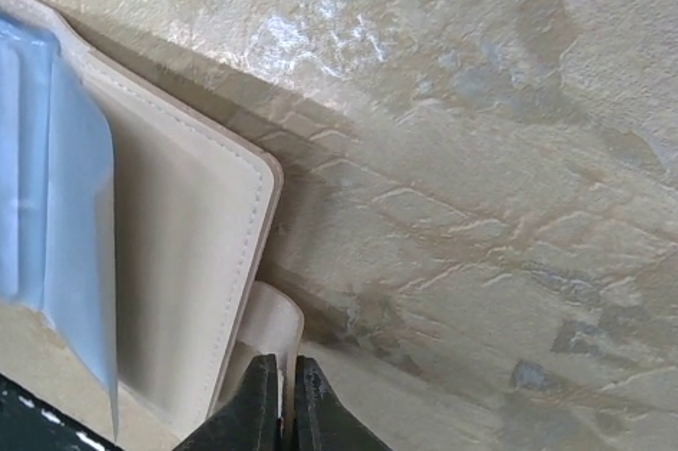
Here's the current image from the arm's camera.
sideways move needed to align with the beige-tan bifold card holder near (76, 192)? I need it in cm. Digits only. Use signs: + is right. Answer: -5.8
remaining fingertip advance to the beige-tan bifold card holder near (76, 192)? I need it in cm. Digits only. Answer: 3.9
